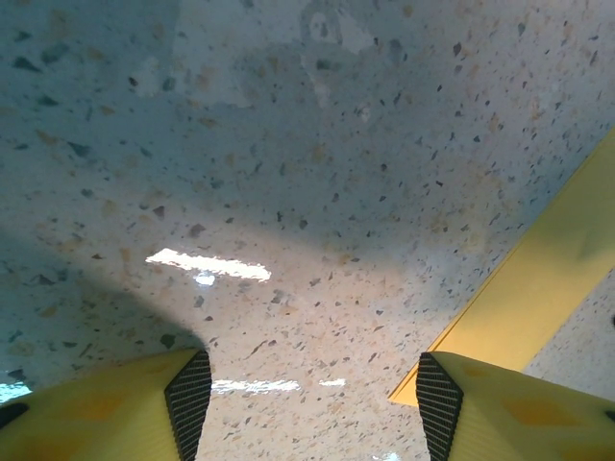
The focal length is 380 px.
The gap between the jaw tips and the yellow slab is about 133 mm.
